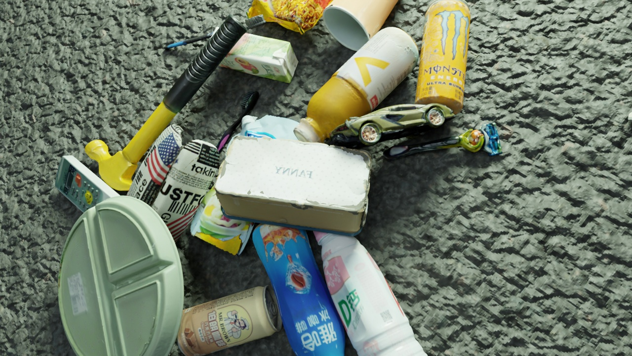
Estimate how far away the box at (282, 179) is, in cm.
51.7
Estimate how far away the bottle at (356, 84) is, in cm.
57.8
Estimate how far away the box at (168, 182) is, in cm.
59.8
